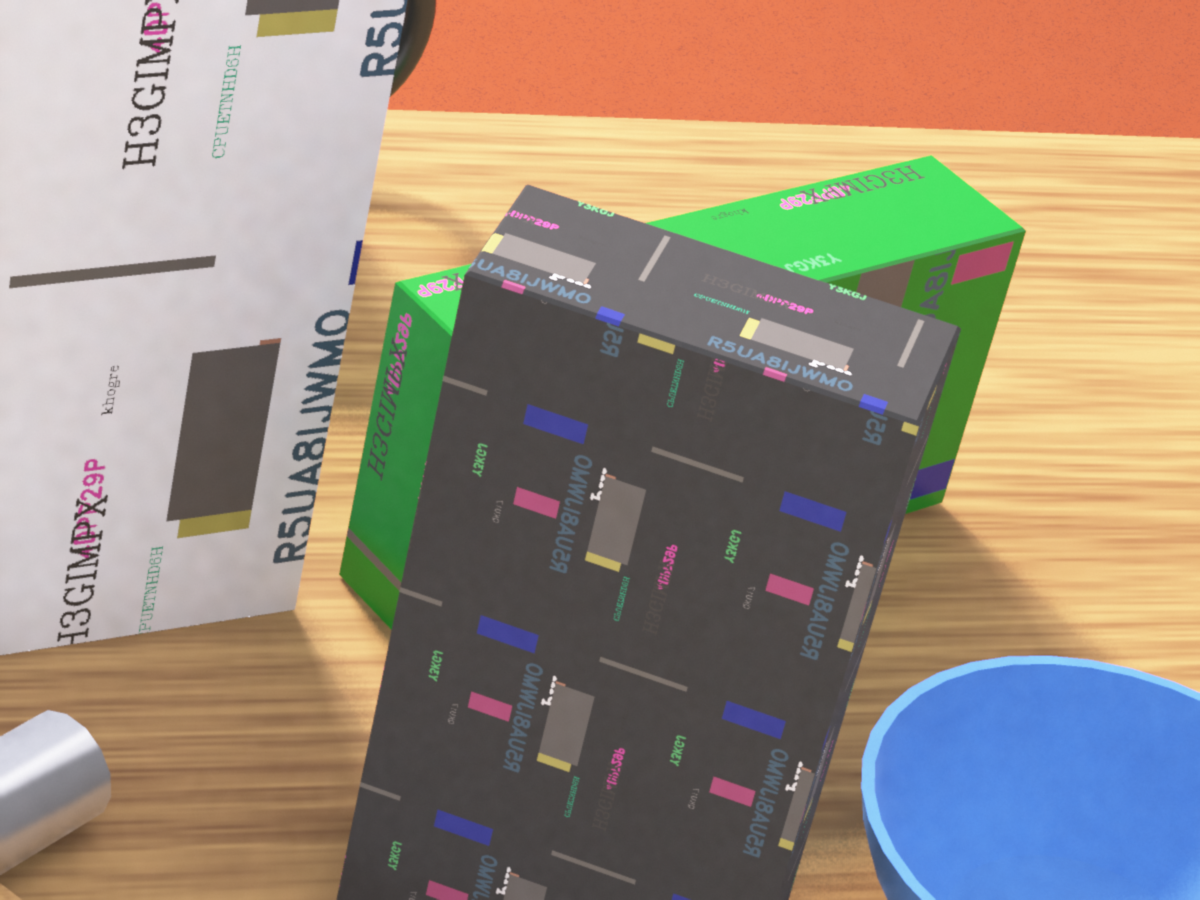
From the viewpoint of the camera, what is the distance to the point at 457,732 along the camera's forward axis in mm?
778

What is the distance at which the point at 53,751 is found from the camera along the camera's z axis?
803mm

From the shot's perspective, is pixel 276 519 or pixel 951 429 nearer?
pixel 276 519

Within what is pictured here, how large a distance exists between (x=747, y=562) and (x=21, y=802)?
6.96 inches

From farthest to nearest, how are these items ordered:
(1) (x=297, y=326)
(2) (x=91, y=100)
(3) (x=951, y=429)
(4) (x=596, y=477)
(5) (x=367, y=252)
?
1. (5) (x=367, y=252)
2. (3) (x=951, y=429)
3. (1) (x=297, y=326)
4. (2) (x=91, y=100)
5. (4) (x=596, y=477)

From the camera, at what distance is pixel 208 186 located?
2.652 feet

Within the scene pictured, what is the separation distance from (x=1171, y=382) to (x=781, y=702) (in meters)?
0.356

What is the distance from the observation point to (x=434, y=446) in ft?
2.429

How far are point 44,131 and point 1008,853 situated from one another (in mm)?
290

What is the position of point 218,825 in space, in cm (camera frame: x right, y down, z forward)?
(-8.8, 8.7, 83.3)

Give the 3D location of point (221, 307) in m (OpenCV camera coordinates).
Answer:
(-0.087, -0.033, 0.831)

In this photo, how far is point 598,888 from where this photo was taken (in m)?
0.789

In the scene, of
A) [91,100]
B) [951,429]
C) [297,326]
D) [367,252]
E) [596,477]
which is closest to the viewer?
[596,477]

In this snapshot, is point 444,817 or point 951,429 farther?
point 951,429

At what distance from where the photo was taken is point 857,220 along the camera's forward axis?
930mm

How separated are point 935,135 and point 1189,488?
0.619 feet

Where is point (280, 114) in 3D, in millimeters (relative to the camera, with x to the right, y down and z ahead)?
(-71, -75, 805)

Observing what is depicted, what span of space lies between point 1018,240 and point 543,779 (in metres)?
0.242

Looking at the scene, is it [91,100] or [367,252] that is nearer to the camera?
[91,100]

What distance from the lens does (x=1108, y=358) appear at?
1.074 m

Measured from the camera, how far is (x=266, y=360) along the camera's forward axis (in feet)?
2.780

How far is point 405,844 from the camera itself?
0.798 meters

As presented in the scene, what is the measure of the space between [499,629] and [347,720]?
0.400 feet
